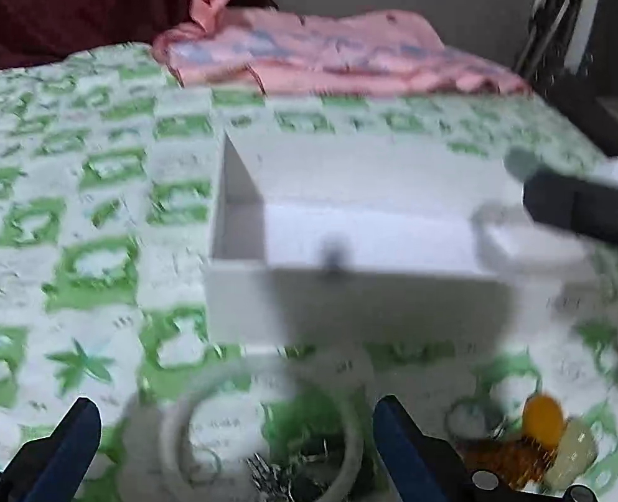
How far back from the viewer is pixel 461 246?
209 mm

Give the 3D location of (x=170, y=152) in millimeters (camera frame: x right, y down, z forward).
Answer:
(-90, -68, 238)

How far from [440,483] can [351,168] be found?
0.512ft

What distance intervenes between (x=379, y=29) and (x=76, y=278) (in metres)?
0.661

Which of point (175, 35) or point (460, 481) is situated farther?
point (175, 35)

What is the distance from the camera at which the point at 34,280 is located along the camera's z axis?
14.8 centimetres

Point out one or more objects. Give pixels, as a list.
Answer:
- white bangle [261, 448]

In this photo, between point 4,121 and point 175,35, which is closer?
point 4,121

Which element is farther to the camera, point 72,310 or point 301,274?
point 72,310

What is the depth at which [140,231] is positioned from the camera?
0.181 m

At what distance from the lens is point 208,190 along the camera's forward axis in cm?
21.4

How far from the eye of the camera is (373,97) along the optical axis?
1.153 ft

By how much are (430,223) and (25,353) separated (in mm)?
216

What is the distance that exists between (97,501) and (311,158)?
177mm

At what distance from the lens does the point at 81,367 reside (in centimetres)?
12.4

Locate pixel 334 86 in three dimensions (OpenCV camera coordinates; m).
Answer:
(0.028, -0.153, 0.334)

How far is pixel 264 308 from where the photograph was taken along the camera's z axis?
0.431 feet

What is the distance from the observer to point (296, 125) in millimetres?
286
